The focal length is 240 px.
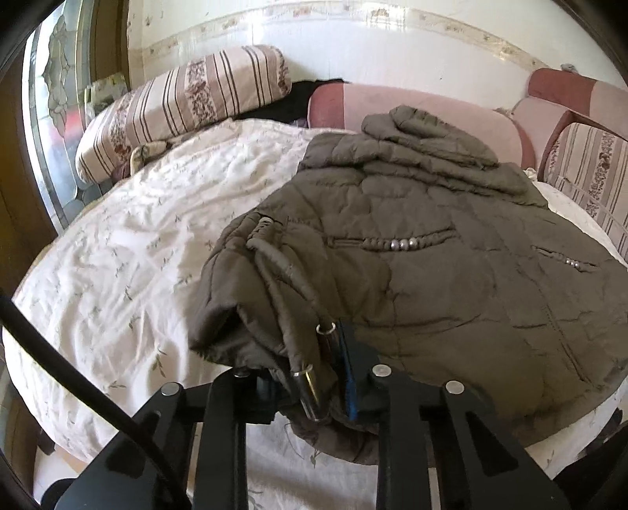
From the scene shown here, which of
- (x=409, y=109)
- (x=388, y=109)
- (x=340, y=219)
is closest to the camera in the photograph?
(x=340, y=219)

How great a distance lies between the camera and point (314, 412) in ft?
0.23

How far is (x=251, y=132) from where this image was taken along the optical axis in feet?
1.98

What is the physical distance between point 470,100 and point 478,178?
761 millimetres

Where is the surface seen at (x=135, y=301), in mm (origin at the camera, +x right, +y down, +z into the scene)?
(-154, 33, 165)

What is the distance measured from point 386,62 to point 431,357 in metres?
1.00

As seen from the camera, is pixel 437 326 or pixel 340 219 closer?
pixel 437 326

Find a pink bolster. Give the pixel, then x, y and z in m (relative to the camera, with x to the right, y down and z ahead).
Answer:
(412, 95), at (0.301, -0.506, 0.554)

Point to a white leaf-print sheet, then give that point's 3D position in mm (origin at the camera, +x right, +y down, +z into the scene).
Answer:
[117, 255], at (-235, -8, 220)

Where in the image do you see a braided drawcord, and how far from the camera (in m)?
[286,274], 0.104 m

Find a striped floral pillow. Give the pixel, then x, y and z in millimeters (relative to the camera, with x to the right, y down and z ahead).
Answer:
[181, 105], at (-371, -442, 498)

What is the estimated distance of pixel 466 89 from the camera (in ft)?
2.12

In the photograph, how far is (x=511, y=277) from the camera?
0.15 m

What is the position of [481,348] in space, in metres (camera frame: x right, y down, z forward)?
(0.101, 0.052, 0.112)

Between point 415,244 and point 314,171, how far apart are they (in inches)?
7.23

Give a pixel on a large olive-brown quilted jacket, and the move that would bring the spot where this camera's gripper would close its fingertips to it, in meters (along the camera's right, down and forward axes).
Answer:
[431, 274], offset (0.090, -0.025, 0.035)

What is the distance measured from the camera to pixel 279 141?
0.56m

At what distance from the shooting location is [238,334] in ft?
0.30

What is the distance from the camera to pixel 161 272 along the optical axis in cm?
19.1

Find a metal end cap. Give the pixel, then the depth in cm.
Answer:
[309,396], 7.1 cm

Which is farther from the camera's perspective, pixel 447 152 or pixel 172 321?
pixel 447 152

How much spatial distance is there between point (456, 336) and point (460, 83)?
3.477ft

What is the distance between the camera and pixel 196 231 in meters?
0.25
